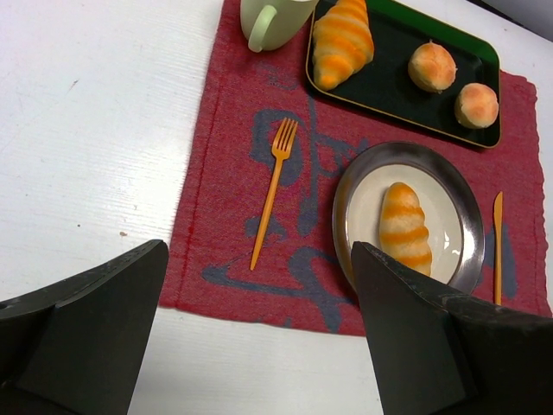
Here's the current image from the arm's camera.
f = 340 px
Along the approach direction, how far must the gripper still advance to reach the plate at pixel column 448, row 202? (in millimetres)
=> Something like 213mm.
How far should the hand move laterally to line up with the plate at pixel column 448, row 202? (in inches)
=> Roughly 9in to the right for the plate at pixel column 448, row 202.
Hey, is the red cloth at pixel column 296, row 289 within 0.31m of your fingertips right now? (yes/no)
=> yes
